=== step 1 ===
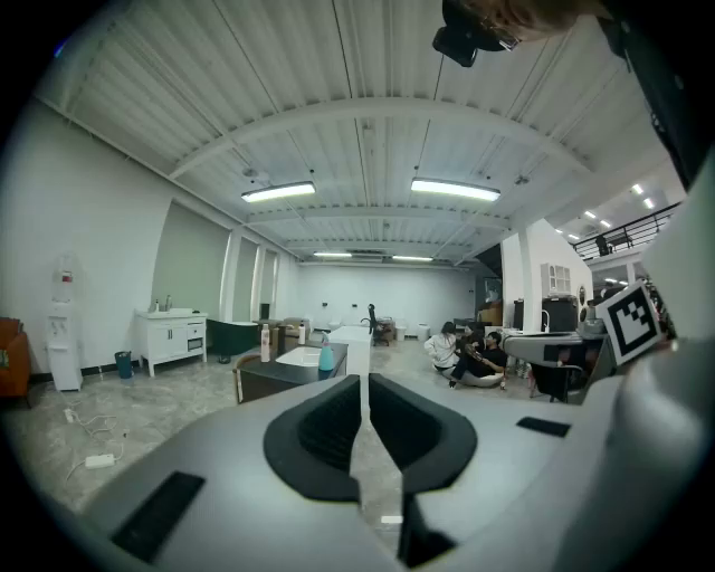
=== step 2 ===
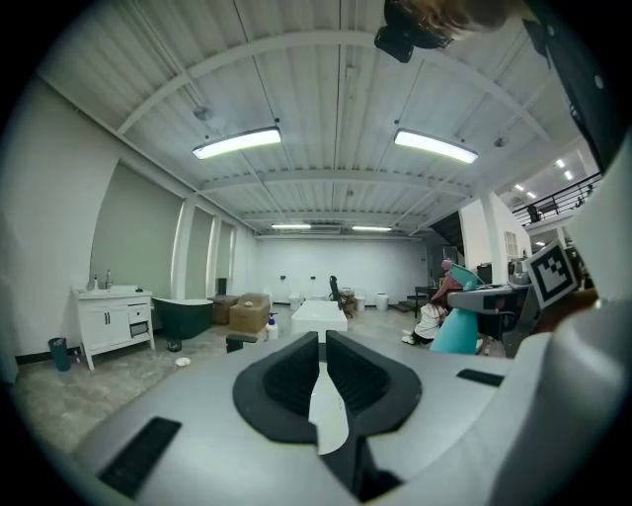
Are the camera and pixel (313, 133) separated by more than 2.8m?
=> no
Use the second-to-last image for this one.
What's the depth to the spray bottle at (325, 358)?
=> roughly 0.83m
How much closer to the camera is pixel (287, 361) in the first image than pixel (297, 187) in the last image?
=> 1.90m
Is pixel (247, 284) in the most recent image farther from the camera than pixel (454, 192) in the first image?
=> yes
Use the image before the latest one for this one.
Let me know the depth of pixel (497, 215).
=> roughly 2.49m
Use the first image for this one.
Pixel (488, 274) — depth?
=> roughly 4.70m
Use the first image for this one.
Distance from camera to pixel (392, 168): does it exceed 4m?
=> no
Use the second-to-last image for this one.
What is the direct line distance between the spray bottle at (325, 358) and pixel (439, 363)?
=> roughly 2.36m
